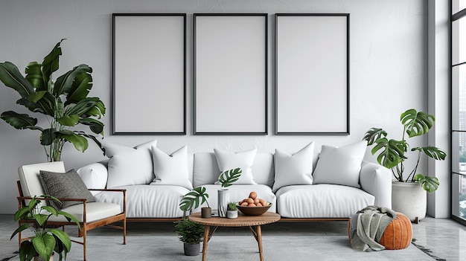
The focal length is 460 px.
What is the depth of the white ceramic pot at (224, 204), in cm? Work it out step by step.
Opposite edges: (223, 188), (223, 217)
Actual span ≈ 24.0 cm
Apparent span = 217 - 188 = 29 px
Distance = focal length · actual span / apparent span = 460 · 24.0 / 29 = 380.7 cm
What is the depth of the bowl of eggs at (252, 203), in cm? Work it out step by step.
Opposite edges: (243, 199), (264, 213)
Actual span ≈ 20.8 cm
Apparent span = √((264 - 243)² + (213 - 199)²) = 25 px
Distance = focal length · actual span / apparent span = 460 · 20.8 / 25 = 382.7 cm
